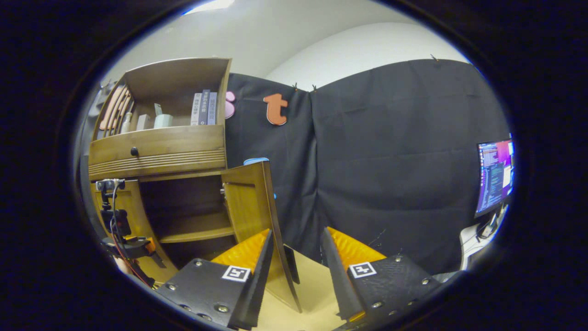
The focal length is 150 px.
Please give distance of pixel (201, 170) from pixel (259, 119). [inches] 30 inches
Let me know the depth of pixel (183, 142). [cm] 33 centimeters
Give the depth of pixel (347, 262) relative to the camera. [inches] 3 inches
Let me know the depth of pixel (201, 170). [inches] 14 inches
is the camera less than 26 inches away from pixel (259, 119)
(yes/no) no
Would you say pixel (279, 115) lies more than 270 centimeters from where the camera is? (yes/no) no
